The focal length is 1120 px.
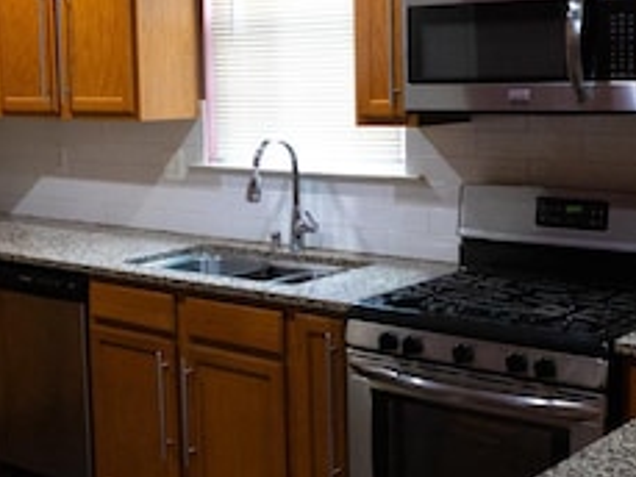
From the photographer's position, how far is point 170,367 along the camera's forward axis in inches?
137

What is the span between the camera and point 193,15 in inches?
160

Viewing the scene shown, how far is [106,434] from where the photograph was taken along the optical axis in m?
3.73

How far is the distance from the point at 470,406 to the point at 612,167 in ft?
2.80

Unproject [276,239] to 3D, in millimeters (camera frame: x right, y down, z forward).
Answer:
(-145, 2, 3884)

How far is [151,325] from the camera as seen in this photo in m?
3.51

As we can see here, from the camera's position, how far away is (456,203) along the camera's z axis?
346cm

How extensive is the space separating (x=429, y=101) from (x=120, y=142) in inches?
70.0

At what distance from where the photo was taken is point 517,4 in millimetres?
2812

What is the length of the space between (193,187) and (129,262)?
0.60 meters

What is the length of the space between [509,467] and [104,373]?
4.97 ft

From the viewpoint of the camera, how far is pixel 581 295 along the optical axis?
2955 mm

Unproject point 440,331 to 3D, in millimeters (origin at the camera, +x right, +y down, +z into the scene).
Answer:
(302, 228, 2779)

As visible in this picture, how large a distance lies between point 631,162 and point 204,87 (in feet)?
5.56

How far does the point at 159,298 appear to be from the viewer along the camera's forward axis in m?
3.47

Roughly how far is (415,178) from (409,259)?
0.86 feet

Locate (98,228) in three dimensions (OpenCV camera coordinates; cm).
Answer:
(-88, -4, 445)

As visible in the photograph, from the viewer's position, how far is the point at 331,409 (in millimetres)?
3088
